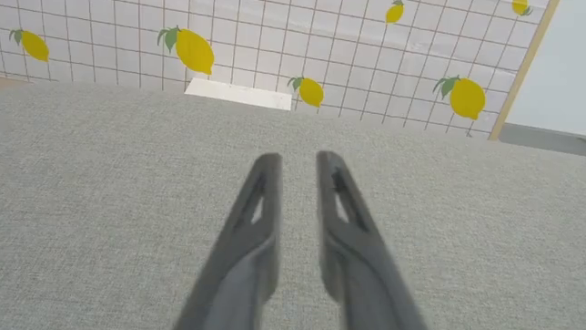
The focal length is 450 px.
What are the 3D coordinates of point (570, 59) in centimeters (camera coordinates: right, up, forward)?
(69.3, 26.3, 110.9)

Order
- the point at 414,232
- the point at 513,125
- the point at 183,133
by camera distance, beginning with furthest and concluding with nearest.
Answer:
the point at 513,125 → the point at 183,133 → the point at 414,232

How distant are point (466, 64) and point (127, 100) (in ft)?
2.434

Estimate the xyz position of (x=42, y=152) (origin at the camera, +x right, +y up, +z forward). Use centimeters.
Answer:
(-19.4, 1.0, 34.0)

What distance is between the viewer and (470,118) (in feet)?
3.294

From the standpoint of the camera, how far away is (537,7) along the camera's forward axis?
2.840 ft

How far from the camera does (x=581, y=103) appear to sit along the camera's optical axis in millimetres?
1177

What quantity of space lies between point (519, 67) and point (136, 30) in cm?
80.4

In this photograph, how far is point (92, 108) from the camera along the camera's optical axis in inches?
16.06

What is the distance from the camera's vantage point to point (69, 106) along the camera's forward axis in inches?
16.03

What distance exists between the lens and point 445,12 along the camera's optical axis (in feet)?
2.867

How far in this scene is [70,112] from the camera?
0.397 meters

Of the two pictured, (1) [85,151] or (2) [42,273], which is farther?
(1) [85,151]

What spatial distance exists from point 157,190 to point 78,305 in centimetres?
10.1

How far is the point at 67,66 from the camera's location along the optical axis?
964 mm

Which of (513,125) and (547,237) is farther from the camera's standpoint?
(513,125)

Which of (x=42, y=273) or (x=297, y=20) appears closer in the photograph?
(x=42, y=273)

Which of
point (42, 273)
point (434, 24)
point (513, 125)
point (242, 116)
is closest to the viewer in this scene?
point (42, 273)

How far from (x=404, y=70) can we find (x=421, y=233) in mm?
691

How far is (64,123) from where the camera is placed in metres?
0.379

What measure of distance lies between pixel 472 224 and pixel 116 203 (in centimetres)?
25.5

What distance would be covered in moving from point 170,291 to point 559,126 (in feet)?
4.137

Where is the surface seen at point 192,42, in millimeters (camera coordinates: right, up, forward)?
(-211, 259, 923)
